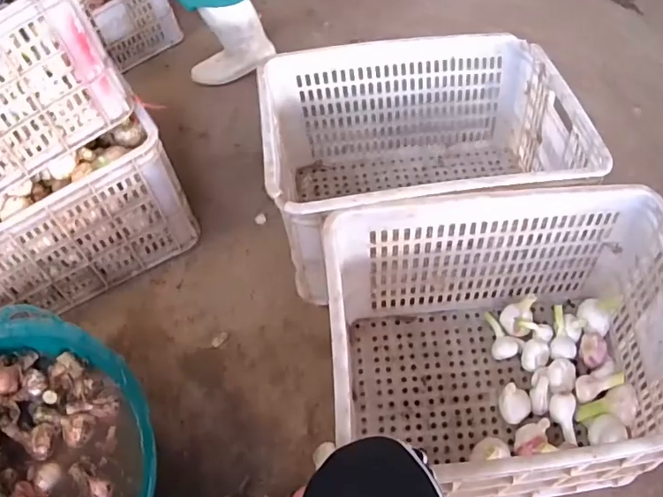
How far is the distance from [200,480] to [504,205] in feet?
2.069

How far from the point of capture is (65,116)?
79.1cm

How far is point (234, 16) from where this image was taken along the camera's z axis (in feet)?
4.234

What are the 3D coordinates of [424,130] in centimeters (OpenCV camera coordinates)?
(21.6, -25.5, 116.5)

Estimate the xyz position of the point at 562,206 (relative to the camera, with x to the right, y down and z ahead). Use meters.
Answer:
(0.351, -0.071, 0.757)

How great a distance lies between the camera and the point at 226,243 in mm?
1104

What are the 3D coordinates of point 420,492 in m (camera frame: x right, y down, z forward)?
(0.085, 0.192, 0.415)

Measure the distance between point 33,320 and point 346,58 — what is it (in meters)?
0.735

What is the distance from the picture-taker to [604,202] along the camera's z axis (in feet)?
2.481

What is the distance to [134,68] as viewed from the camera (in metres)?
1.494

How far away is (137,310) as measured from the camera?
1001mm

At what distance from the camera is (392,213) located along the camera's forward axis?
2.431ft

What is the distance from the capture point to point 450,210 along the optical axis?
0.747 m

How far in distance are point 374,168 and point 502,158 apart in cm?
30.5

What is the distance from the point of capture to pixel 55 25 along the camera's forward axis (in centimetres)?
68.3
